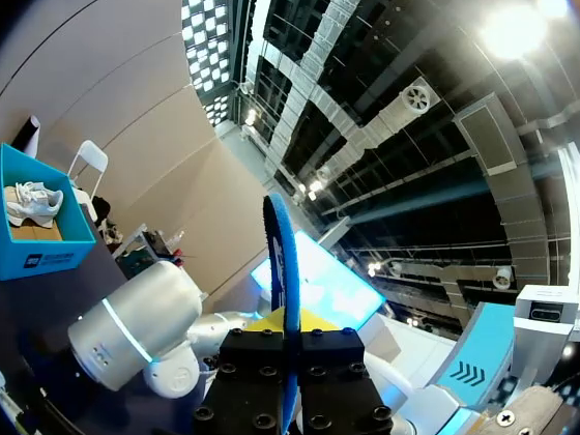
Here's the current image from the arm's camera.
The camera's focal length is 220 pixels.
Estimate how far from the lens the spot at pixel <226, 87> is. [feet] 24 feet
What is the direct line distance between the spot at pixel <254, 192> and the spot at pixel <226, 87>? [feet] 24 feet
Could you estimate how far the spot at pixel <403, 251> is from the camera? [feet] 24 feet
depth from camera for the spot at pixel <353, 214>
[feet] 26 feet
depth check: the spot at pixel <315, 272> vs the spot at pixel <477, 291>, which is farther the spot at pixel <477, 291>
What's the camera depth reading for the spot at pixel <326, 95>? [feet] 17 feet
Quick one: depth of the spot at pixel <254, 192>? [feet] 8 feet
How far is the spot at pixel <353, 214> located from the spot at pixel <477, 291>? [feet] 18 feet
